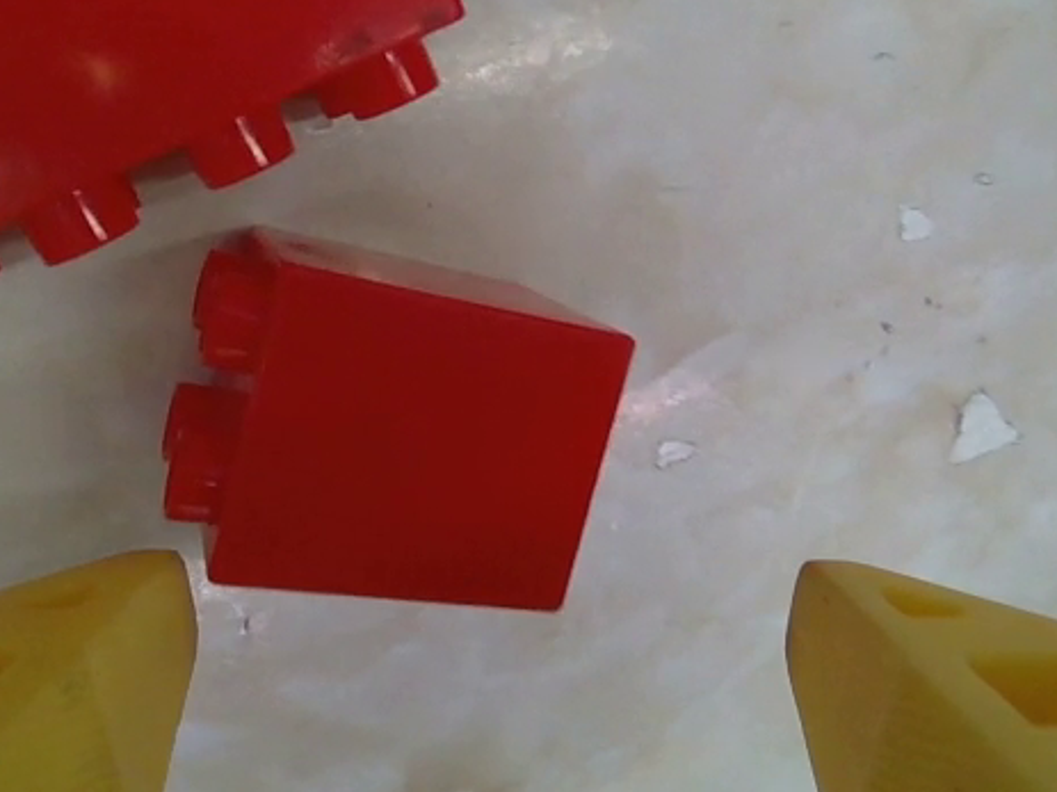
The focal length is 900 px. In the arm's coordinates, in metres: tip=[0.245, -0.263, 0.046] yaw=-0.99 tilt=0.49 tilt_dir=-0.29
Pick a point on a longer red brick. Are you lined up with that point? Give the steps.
Longer red brick: pixel (92, 62)
Going straight down, the gripper lands at: (489, 598)
Error right in the picture ≈ -0.036 m
Error up in the picture ≈ 0.055 m
Picture right, in the arm's axes = (cos(yaw), sin(yaw)) = (cos(-0.99), sin(-0.99)) = (0.549, -0.836)
Picture up, in the arm's axes = (-sin(yaw), cos(yaw)) = (0.836, 0.549)
Move = error right · picture right + error up · picture up = -0.036 · (0.549, -0.836) + 0.055 · (0.836, 0.549) = (0.026, 0.060) m
Target = tip + move = (0.245, -0.263) + (0.026, 0.060) = (0.271, -0.203) m
Length of the move = √(0.026² + 0.060²) = 0.065 m
Lined up (within 0.02 m)? 0.065 ≥ 0.02, so no
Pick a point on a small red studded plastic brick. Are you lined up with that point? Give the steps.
Small red studded plastic brick: pixel (398, 430)
Going straight down, the gripper lands at: (489, 598)
Error right in the picture ≈ -0.010 m
Error up in the picture ≈ 0.020 m
Picture right, in the arm's axes = (cos(yaw), sin(yaw)) = (cos(-0.99), sin(-0.99)) = (0.549, -0.836)
Picture up, in the arm's axes = (-sin(yaw), cos(yaw)) = (0.836, 0.549)
Move = error right · picture right + error up · picture up = -0.010 · (0.549, -0.836) + 0.020 · (0.836, 0.549) = (0.011, 0.019) m
Target = tip + move = (0.245, -0.263) + (0.011, 0.019) = (0.256, -0.244) m
Length of the move = √(0.011² + 0.019²) = 0.022 m
Lined up (within 0.02 m)? 0.022 ≥ 0.02, so no
